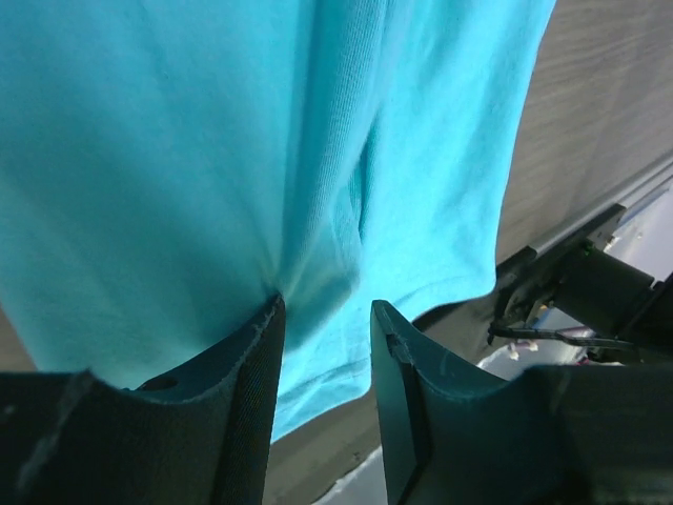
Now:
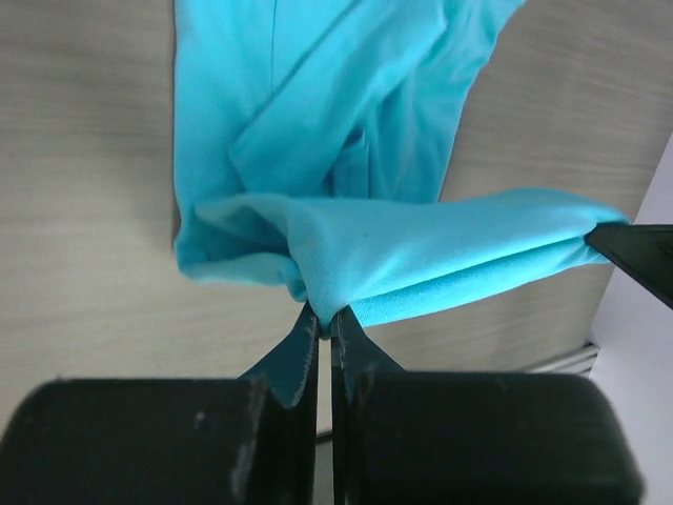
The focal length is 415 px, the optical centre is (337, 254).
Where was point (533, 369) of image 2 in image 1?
[630, 180]
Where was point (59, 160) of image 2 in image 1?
out of view
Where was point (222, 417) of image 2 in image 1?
on the gripper
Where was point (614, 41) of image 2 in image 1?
out of view
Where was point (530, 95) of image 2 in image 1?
out of view
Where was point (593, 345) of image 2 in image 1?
out of view
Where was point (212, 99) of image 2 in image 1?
out of view
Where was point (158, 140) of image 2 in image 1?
out of view
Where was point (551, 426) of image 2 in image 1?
on the gripper
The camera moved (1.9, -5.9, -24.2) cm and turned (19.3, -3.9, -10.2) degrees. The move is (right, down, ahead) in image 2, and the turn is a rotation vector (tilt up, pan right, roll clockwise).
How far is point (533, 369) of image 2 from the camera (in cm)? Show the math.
In image 1: (630, 180)
Lens distortion: small
With the camera's turn undone = (630, 180) rotated by (-19.3, 3.9, 10.2) degrees = (677, 380)
Shift in x = 677 - 533 = 144 px
Pixels from centre = 677 - 337 = 340 px
Depth = (focal length * move right - pixels from centre * move ahead) / shift = (415 * 1.9 - 340 * (-24.2)) / 144 = (788.5 - (-8228)) / 144 = 9016.5 / 144 = 62.6 cm
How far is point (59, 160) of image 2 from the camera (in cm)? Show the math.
In image 1: out of view, so can't triangulate
Estimated depth ≈ 22.3 cm
